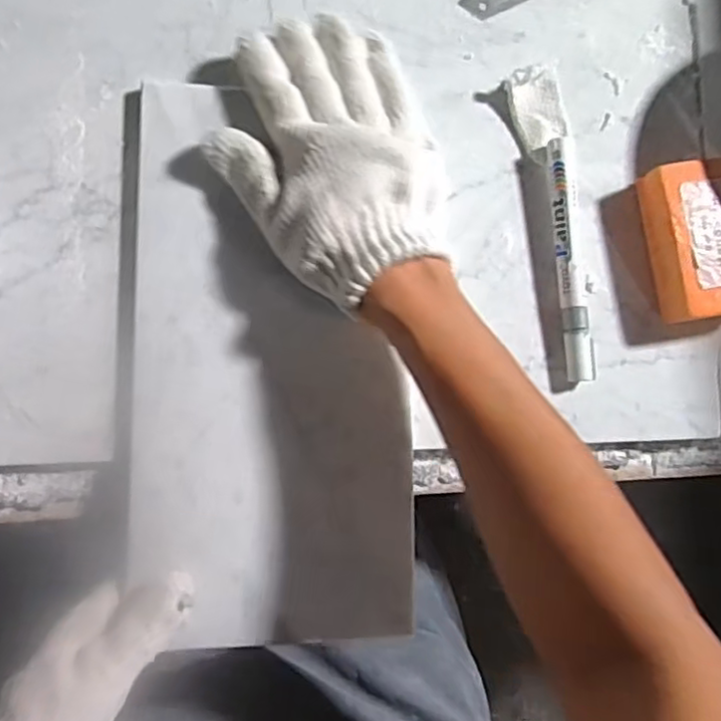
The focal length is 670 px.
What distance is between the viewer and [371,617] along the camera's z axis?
1.151 feet

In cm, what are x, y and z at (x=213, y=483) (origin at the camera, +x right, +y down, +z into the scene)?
(-7.8, 6.6, 35.6)

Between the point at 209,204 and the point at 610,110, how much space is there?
10.31 inches

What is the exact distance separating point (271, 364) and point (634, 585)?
0.202 m

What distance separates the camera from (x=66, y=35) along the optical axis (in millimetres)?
375

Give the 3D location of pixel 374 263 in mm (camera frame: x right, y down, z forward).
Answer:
(7, -47, 321)

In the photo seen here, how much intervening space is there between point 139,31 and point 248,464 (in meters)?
0.254

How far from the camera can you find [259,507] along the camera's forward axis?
1.172ft

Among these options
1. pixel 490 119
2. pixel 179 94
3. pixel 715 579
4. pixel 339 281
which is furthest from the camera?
pixel 715 579

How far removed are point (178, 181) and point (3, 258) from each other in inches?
4.00

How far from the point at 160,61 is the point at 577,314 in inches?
11.13

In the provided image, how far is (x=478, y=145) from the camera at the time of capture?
0.408 m

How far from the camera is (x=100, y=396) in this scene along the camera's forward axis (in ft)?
1.180

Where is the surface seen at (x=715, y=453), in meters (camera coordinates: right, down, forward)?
(0.227, 0.060, 0.428)

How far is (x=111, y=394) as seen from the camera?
0.361m

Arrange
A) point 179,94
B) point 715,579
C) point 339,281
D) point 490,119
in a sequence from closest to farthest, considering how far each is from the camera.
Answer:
1. point 339,281
2. point 179,94
3. point 490,119
4. point 715,579

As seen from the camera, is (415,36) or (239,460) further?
(415,36)

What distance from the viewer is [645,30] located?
0.437 m

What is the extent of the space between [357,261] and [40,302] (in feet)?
0.571

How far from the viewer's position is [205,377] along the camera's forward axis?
35.7cm

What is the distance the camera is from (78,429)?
14.03 inches

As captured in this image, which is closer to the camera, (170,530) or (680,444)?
(170,530)

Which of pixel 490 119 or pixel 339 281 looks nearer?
pixel 339 281
